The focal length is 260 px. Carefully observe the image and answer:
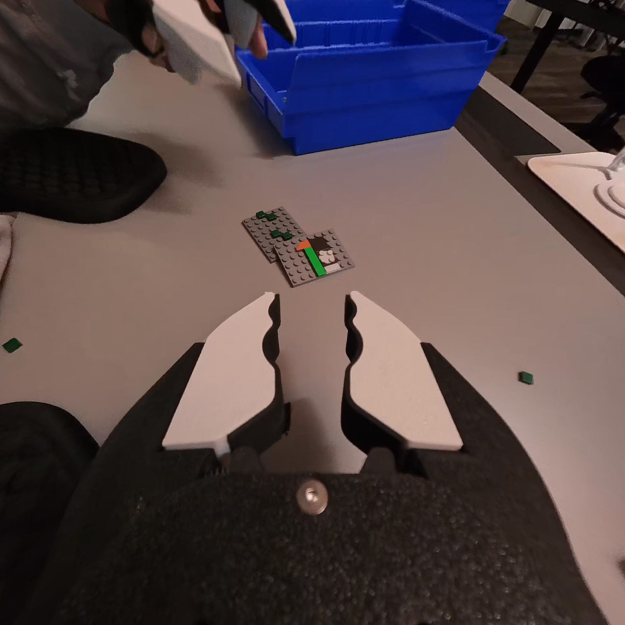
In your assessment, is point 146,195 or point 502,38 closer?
point 146,195

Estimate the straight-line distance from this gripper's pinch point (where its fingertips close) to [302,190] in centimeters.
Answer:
21.1

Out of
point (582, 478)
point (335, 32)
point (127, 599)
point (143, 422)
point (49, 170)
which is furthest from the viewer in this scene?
point (335, 32)

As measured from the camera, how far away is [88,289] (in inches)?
8.61

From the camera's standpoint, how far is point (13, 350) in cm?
18.8

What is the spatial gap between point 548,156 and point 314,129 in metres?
0.350

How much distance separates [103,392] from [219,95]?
46.9cm

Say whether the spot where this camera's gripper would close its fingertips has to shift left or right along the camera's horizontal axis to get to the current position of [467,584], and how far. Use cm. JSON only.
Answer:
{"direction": "right", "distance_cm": 2.3}

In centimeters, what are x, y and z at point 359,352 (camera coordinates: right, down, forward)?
(1.6, 1.4, 9.1)

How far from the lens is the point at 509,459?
0.059m

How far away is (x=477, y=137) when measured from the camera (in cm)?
40.1

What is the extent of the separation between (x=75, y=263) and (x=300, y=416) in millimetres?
238

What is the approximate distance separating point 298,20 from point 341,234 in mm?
367

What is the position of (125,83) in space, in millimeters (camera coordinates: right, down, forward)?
(-299, -366, 419)

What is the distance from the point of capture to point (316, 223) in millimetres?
280

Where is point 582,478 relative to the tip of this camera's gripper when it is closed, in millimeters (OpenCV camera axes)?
(174, 116, 25)

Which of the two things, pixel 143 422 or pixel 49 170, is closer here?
pixel 143 422

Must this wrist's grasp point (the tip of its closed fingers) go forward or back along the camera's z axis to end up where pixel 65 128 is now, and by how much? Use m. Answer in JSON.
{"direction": "forward", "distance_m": 0.170}

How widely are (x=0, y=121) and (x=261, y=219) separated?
0.306 m

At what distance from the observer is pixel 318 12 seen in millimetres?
385

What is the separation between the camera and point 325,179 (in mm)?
320

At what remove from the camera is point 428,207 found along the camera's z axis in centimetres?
30.5

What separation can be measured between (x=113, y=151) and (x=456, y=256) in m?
0.387

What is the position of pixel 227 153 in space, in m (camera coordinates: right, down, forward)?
(-0.109, -0.204, 0.336)

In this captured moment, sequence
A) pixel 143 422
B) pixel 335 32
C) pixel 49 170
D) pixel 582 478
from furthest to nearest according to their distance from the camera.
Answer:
pixel 335 32 > pixel 49 170 > pixel 582 478 > pixel 143 422

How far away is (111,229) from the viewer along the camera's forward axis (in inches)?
10.06

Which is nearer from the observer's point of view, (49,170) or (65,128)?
(49,170)
